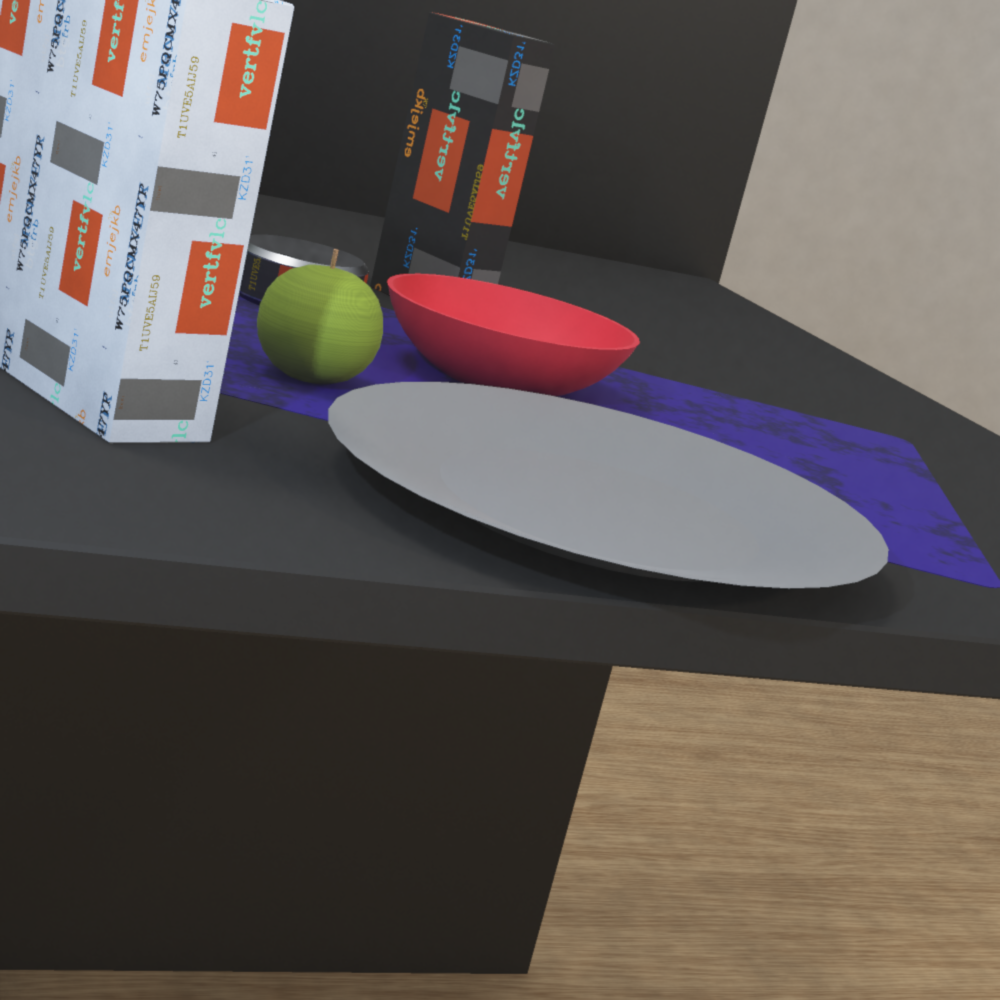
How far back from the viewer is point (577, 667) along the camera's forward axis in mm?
1787

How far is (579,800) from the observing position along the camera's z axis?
7.754ft

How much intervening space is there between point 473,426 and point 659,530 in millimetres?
129

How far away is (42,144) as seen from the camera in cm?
75.1

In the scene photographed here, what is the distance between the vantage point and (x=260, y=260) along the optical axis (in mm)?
1043

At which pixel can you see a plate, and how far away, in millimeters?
(607, 486), 826 millimeters

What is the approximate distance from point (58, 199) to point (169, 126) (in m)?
0.089

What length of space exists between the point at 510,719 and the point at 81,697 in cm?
45.0

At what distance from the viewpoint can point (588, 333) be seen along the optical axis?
41.36 inches

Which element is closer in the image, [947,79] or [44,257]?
[44,257]

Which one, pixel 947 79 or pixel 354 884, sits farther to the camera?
pixel 947 79

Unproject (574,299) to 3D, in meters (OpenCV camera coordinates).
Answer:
(0.061, -0.163, 1.362)

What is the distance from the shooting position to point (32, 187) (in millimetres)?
758

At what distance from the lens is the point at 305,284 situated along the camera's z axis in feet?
2.849

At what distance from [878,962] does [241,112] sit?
1.718 metres

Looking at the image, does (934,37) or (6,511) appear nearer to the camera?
(6,511)

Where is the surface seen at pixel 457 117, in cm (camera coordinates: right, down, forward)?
(-2.9, -25.8, 112.6)

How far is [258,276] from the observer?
104.5 cm
